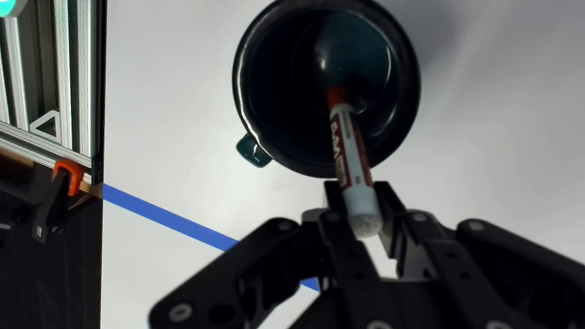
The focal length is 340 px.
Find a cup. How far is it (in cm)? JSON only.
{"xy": [283, 150], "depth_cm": 20.4}
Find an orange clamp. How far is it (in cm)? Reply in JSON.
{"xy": [68, 176], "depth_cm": 36.9}
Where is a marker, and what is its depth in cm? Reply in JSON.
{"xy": [351, 145], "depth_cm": 18.1}
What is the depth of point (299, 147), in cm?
21.0
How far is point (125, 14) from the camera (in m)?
0.29
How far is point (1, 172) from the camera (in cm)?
41.7
